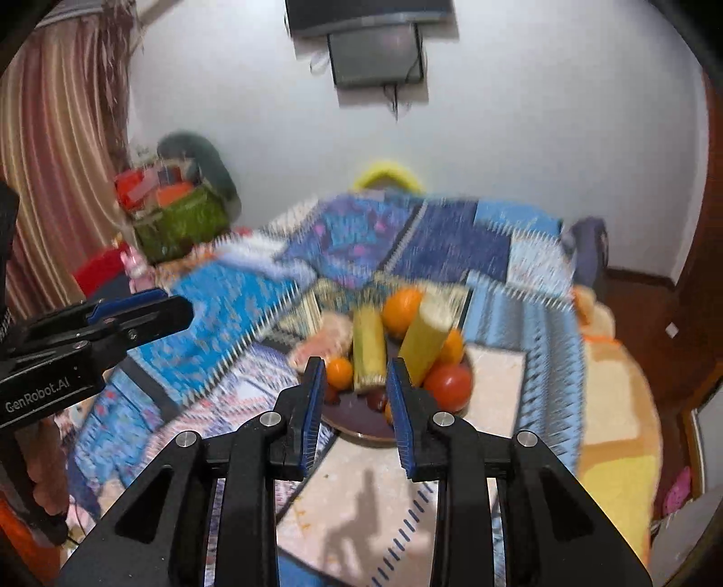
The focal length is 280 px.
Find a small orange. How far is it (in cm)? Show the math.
Pixel: (340, 371)
Endpoints: (339, 357), (339, 389)
Size in pixels = 389 - 357 = 32 px
Physical size ≈ 3.3 cm
Depth = focal length × physical size / size in pixels = 280 × 3.3 / 32 = 28.9 cm
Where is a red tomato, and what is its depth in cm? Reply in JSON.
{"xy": [448, 382], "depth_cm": 23.4}
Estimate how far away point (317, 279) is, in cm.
45.9
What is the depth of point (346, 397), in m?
0.280
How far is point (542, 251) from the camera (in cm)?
42.0
